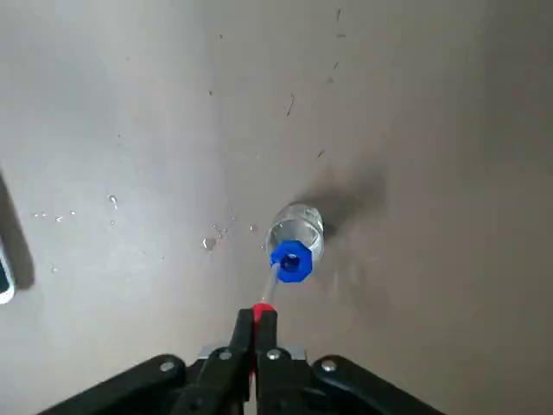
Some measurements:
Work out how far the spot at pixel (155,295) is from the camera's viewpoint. Estimated at 42.1 cm.
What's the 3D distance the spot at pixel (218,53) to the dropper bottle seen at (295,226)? Around 19.6 cm, point to point.
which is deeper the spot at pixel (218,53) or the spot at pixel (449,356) The spot at pixel (449,356) is more distant.
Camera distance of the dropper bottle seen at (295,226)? Approximately 31.4 cm.
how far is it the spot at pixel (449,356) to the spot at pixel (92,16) Around 55.6 cm.
